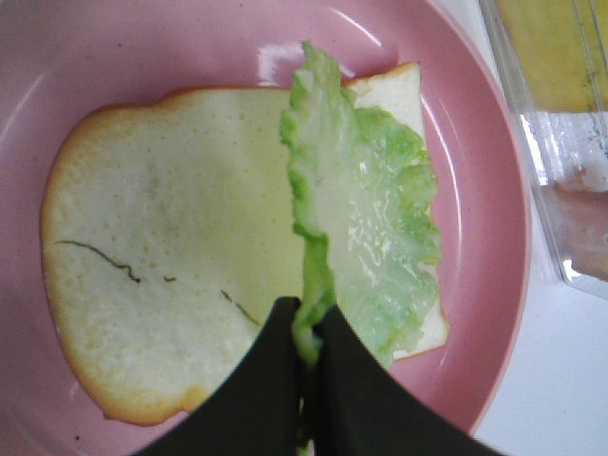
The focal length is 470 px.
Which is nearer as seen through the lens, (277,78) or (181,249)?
(181,249)

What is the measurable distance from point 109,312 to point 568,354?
233mm

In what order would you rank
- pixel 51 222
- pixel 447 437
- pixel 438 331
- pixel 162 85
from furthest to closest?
pixel 438 331, pixel 162 85, pixel 51 222, pixel 447 437

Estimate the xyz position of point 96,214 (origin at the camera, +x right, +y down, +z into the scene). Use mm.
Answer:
(-58, 2, 132)

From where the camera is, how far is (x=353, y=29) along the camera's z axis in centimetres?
17.6

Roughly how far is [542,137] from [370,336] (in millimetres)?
133

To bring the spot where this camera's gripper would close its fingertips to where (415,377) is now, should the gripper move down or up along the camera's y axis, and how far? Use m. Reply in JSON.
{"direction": "down", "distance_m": 0.039}

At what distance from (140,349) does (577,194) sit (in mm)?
193

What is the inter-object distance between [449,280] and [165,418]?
12.5 cm

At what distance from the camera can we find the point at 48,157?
0.472ft

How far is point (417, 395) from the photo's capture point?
19.5 cm

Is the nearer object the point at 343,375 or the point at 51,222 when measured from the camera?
the point at 343,375

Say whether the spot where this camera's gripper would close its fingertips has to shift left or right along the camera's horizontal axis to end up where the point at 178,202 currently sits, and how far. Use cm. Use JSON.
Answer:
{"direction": "left", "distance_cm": 3.6}

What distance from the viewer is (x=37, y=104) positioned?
14.1cm

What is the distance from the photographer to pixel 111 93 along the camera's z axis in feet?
0.489

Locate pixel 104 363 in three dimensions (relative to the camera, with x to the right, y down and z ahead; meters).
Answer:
(-0.055, 0.044, 0.133)

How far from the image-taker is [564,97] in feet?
0.652

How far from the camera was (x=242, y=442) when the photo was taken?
0.061 m

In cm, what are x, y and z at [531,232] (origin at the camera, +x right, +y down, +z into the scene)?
(9.3, 1.0, 19.1)

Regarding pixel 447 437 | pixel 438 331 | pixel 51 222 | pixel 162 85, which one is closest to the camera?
pixel 447 437

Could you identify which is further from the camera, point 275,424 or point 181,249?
point 181,249

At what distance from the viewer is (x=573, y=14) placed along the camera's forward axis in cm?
17.8

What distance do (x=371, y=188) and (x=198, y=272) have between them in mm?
61

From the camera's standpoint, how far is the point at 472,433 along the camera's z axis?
18.4 centimetres

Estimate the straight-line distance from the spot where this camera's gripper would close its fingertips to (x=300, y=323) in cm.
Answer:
2.1

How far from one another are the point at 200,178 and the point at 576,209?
0.174m

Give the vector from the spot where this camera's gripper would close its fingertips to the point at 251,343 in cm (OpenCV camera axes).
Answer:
(-1.6, 1.1, 2.6)
